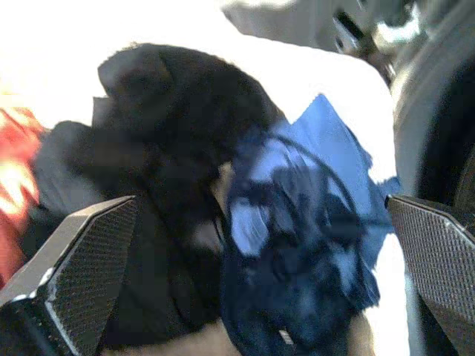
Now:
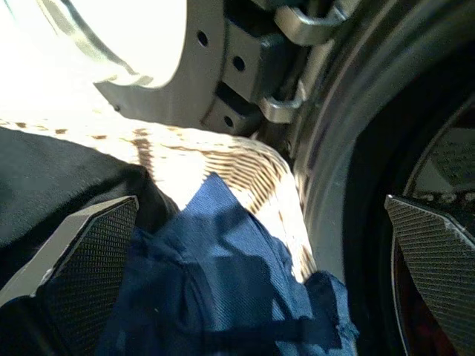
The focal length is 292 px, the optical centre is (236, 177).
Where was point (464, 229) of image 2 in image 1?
on the gripper
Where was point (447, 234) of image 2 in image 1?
on the gripper
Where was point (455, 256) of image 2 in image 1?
on the gripper
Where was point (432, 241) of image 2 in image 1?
on the gripper
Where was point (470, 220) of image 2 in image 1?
on the gripper
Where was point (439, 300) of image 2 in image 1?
on the gripper
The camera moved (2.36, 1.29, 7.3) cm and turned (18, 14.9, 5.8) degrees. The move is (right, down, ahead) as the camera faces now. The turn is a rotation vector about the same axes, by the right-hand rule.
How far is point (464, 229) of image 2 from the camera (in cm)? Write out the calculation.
In image 1: it moves with the camera, so can't triangulate
Estimated depth: about 7.3 cm
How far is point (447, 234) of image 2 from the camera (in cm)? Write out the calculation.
In image 1: it moves with the camera, so can't triangulate
Estimated depth: about 7.6 cm
